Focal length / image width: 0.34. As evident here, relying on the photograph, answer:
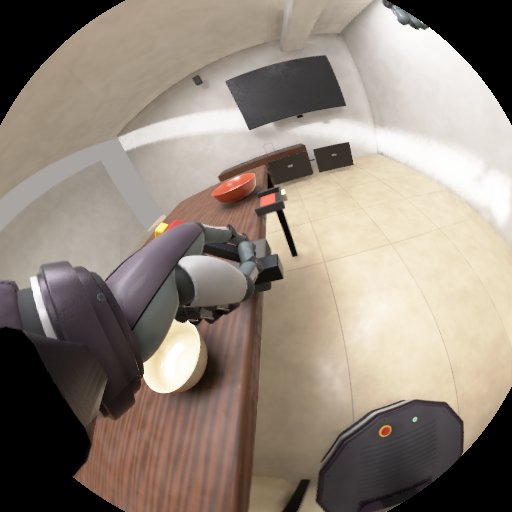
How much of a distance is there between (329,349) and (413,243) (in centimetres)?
106.8

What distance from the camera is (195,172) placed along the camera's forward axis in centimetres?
319.4

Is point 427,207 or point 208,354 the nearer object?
point 208,354

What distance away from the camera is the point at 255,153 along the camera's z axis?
2.907 metres

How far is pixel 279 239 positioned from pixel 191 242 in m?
1.626

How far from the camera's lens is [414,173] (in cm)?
161.3

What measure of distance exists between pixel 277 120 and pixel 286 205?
159.6cm

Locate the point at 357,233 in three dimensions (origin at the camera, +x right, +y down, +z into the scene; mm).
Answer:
(885, -196, 1323)

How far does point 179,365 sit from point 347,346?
2.900 feet

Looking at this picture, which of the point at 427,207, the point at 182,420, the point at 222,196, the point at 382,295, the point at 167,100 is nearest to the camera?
the point at 182,420

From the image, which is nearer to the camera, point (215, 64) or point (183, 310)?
point (183, 310)

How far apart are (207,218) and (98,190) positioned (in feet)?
16.002

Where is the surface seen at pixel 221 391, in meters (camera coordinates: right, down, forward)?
(-0.044, 0.173, 0.171)

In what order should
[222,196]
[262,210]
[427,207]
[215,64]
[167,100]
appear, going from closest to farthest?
[262,210]
[222,196]
[427,207]
[215,64]
[167,100]

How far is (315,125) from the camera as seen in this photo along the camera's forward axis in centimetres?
241.8

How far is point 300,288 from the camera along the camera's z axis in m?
1.180

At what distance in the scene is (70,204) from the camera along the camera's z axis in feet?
7.170

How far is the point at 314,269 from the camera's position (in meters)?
1.251

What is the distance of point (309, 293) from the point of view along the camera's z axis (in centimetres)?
112.0

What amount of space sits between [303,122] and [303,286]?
296.3 centimetres

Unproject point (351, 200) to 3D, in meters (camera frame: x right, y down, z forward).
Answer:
(1.097, -0.637, 1.710)

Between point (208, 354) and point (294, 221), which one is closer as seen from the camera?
point (208, 354)

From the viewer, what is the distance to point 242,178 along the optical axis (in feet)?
2.241
